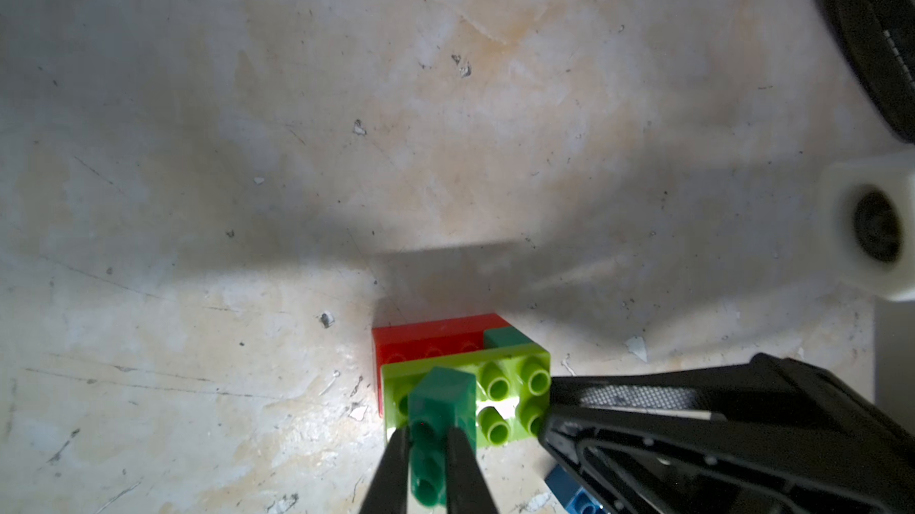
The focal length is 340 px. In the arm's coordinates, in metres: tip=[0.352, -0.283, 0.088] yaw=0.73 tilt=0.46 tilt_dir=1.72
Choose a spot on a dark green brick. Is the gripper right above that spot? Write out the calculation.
Dark green brick: pixel (441, 394)
Spot straight below the gripper: (414, 401)
Gap right in the picture ~ 0.003 m
Gap up in the picture ~ 0.014 m
Picture right, in the arm's axes = (cos(yaw), sin(yaw)) = (cos(0.73), sin(0.73)) = (0.745, 0.667)
Picture up, in the arm's axes = (-sin(yaw), cos(yaw)) = (-0.667, 0.745)
Move = gap right * picture right + gap up * picture up = 0.003 * (0.745, 0.667) + 0.014 * (-0.667, 0.745) = (-0.007, 0.012) m
New position = tip + move = (0.352, -0.283) + (-0.007, 0.012) = (0.345, -0.271) m
Distance to move = sqrt((-0.007)**2 + 0.012**2) = 0.014 m
Lined up (within 0.02 m)? 0.014 < 0.02, so yes
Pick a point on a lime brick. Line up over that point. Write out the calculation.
Lime brick: pixel (510, 388)
Spot straight below the gripper: (414, 401)
Gap right in the picture ~ 0.035 m
Gap up in the picture ~ 0.001 m
Picture right, in the arm's axes = (cos(yaw), sin(yaw)) = (cos(0.73), sin(0.73)) = (0.745, 0.667)
Picture up, in the arm's axes = (-sin(yaw), cos(yaw)) = (-0.667, 0.745)
Move = gap right * picture right + gap up * picture up = 0.035 * (0.745, 0.667) + 0.001 * (-0.667, 0.745) = (0.025, 0.024) m
New position = tip + move = (0.352, -0.283) + (0.025, 0.024) = (0.377, -0.259) m
Distance to move = sqrt(0.025**2 + 0.024**2) = 0.035 m
Lined up before moving (within 0.02 m)? 0.035 >= 0.02, so no
